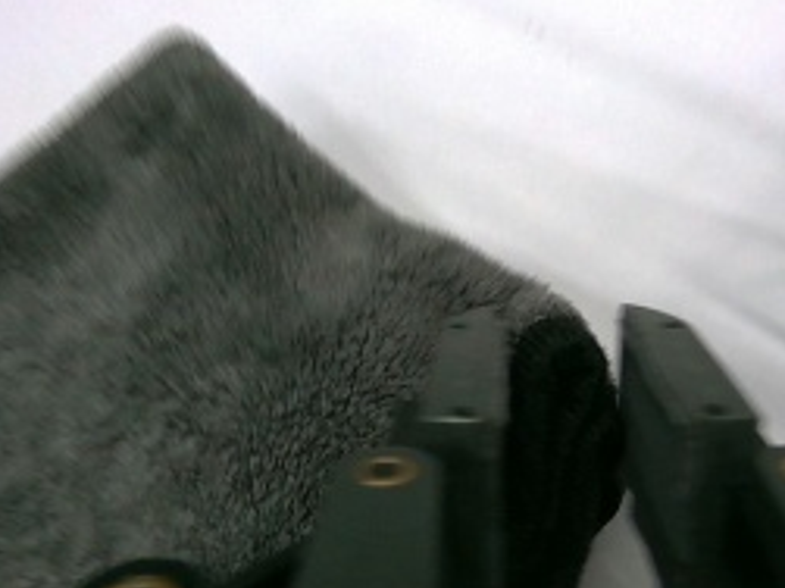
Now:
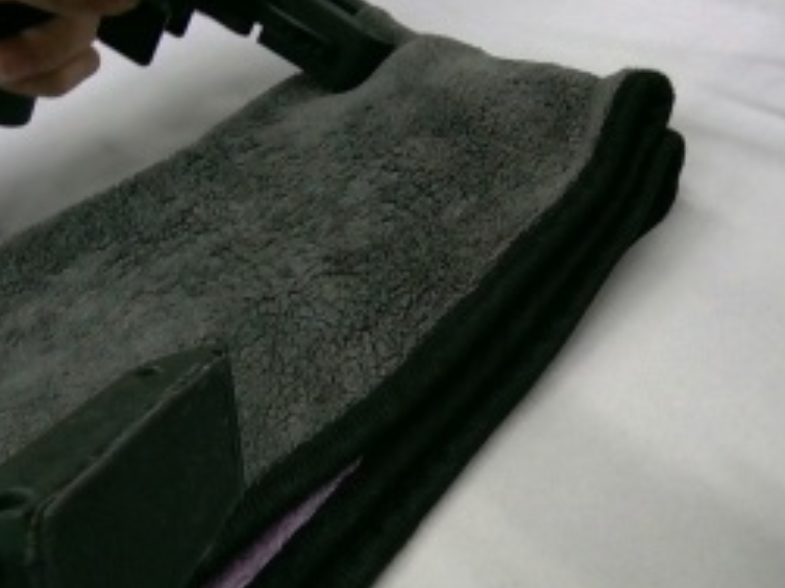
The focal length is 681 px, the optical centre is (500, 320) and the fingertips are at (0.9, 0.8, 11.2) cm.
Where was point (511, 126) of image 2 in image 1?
[383, 371]
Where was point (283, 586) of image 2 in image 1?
out of view
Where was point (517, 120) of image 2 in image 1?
[395, 357]
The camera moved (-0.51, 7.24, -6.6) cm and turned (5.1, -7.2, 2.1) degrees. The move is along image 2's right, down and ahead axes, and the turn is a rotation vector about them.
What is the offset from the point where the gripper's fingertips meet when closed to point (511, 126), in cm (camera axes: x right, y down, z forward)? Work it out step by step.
In image 1: (383, 371)
Lens distortion: small
With the camera's turn undone = (383, 371) rotated by (-5.1, 7.2, -2.1) degrees = (472, 434)
Parallax in y = 434 - 126 = 308 px
Pixels from centre = 434 - 320 = 114 px
Depth = (focal length · move down - pixels from centre · move ahead) / parallax = (681 · 7.24 - 114 · (-6.6)) / 308 = (4930.44 - (-752.4)) / 308 = 5682.84 / 308 = 18.5 cm
Right of the camera = (x - centre x) · depth / focal length = (511 - 500) · 18.5 / 681 = 0.3 cm
Down from the camera = (y - centre y) · depth / focal length = (126 - 320) · 18.5 / 681 = -5.3 cm
From the fingertips = (right, down, depth) - fingertips = (0.3, -5.3, 18.5) - (0.9, 0.8, 11.2) = (-0.6, -6.1, 7.3) cm
Between the fingers? no
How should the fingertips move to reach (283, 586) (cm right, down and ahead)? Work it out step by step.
In image 1: out of view, so can't triangulate
Estimated depth ≈ 13.3 cm
Right of the camera = (x - centre x) · depth / focal length = (283 - 500) · 13.3 / 681 = -4.2 cm
Down from the camera = (y - centre y) · depth / focal length = (586 - 320) · 13.3 / 681 = 5.2 cm
From the fingertips = (right, down, depth) - fingertips = (-4.2, 5.2, 13.3) - (0.9, 0.8, 11.2) = (-5.1, 4.4, 2.1) cm
Between the fingers? no
